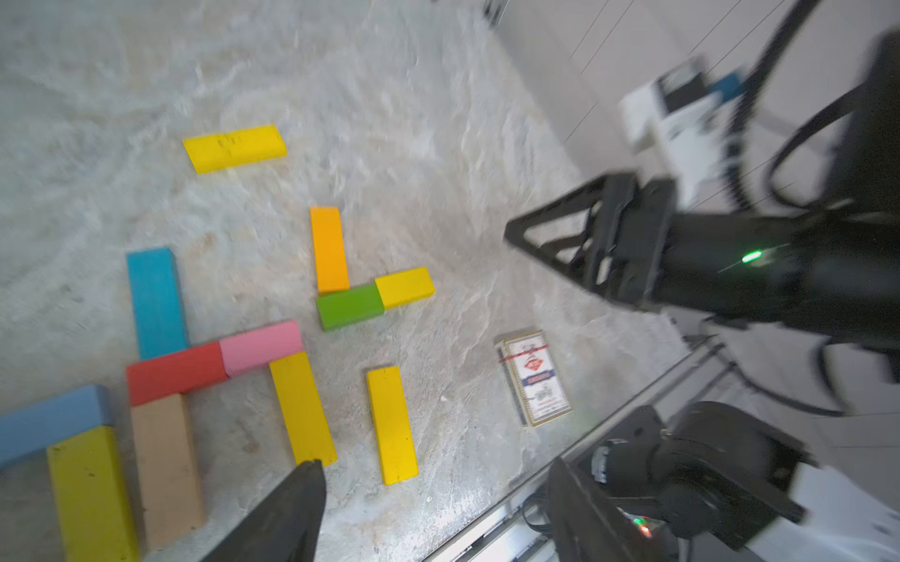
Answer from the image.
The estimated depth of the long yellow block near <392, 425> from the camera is 0.286m.
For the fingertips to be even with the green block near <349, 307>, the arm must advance 0.208m.
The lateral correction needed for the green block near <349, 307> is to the left.
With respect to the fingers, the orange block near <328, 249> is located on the left.
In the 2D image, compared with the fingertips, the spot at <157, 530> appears lower.
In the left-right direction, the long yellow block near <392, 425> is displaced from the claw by 0.041m to the left.
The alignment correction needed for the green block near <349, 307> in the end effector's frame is 0.086m to the left and 0.062m down.
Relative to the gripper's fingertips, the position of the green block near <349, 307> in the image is higher.
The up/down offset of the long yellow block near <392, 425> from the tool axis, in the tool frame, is 0.140m down.
